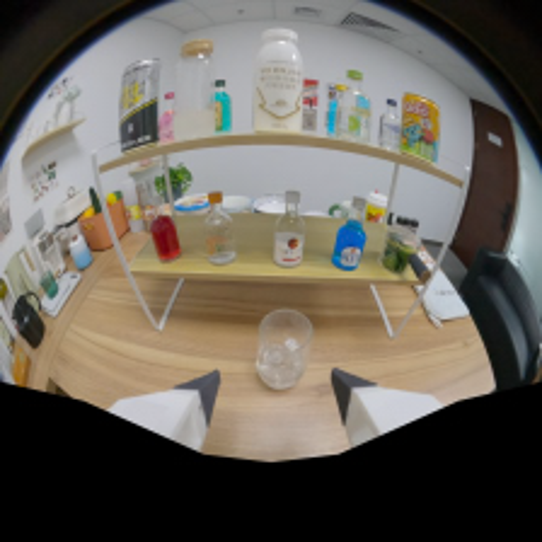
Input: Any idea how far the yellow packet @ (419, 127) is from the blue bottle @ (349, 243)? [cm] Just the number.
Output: 18
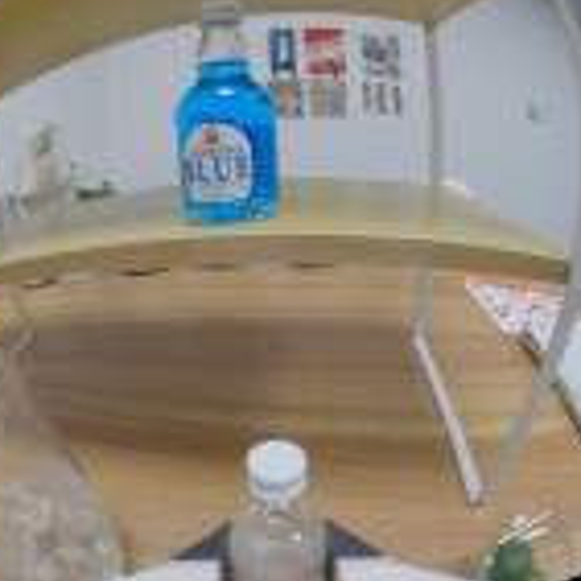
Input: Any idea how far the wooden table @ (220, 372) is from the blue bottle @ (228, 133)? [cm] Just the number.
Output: 24
